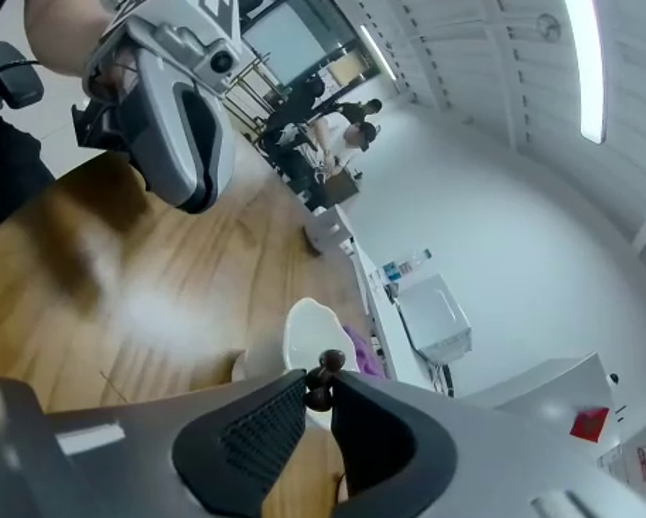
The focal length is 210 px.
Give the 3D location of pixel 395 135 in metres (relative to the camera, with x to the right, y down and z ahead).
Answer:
(1.192, -2.077, 3.228)

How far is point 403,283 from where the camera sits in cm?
184.3

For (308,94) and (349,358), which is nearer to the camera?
(349,358)

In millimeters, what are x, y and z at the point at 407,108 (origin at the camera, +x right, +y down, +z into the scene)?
(1624, -2936, 3545)

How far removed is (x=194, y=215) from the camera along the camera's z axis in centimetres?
23.3

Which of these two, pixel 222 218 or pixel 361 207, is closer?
pixel 222 218

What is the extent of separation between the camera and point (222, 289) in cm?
21.6

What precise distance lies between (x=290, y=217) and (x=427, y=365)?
0.98 metres

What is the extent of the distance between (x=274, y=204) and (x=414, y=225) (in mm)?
1990

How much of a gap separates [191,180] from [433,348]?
97.0cm

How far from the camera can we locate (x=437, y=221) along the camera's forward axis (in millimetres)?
1962

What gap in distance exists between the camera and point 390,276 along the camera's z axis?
692mm

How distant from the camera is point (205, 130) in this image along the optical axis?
13.5 cm

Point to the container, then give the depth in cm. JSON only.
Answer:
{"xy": [313, 337], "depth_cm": 19.5}

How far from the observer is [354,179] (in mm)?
3237

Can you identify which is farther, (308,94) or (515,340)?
(308,94)

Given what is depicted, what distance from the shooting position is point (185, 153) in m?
0.10

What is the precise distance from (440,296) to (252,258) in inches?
32.69
